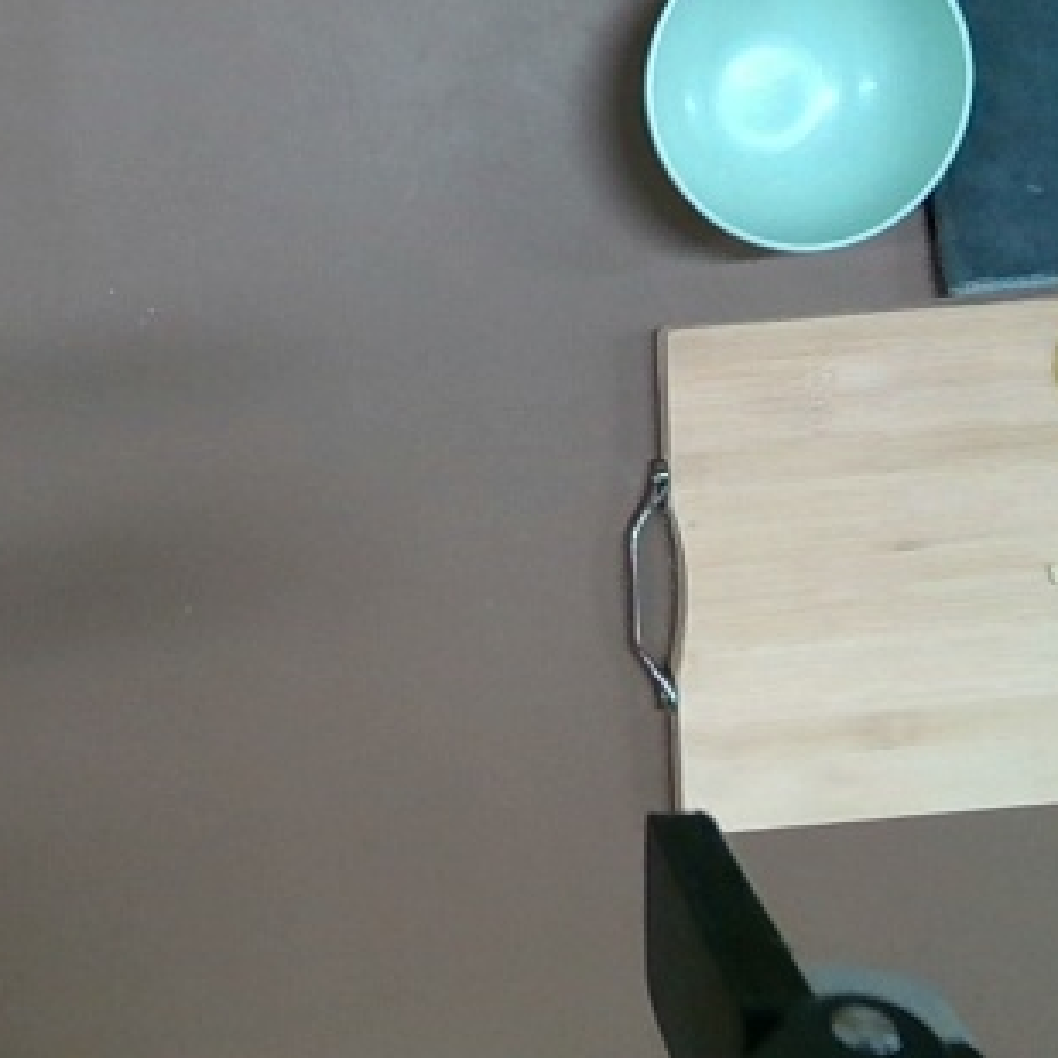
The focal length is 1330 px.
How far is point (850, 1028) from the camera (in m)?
0.104
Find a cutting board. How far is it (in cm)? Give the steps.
Pixel: (936, 563)
Edge pixels: (1006, 304), (1044, 802)
Size in pixels = sqrt((1044 - 1006)^2 + (802 - 304)^2) = 499 px
Real size: about 23.6 cm
Distance = focal length * real size / size in pixels = 1330 * 23.6 / 499 = 62.9 cm
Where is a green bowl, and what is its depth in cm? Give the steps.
Pixel: (806, 73)
Edge pixels: (665, 9), (953, 153)
Size in pixels = sqrt((953 - 665)^2 + (153 - 9)^2) = 322 px
Real size: about 13.0 cm
Distance = focal length * real size / size in pixels = 1330 * 13.0 / 322 = 53.7 cm
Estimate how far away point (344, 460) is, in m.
0.592
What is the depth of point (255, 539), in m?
0.595
